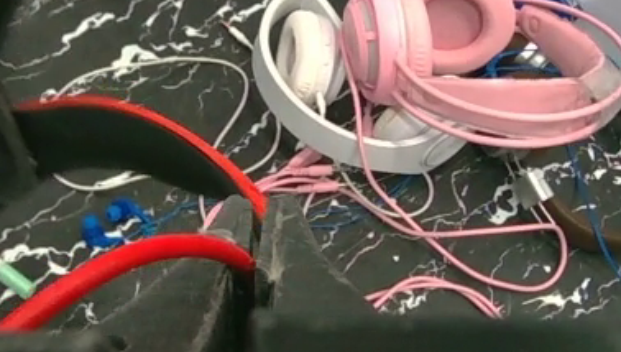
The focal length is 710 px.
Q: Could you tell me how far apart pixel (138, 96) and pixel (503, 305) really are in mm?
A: 347 mm
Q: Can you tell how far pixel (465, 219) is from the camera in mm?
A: 601 mm
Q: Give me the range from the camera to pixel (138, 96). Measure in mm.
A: 609 mm
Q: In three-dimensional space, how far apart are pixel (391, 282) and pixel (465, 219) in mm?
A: 87 mm
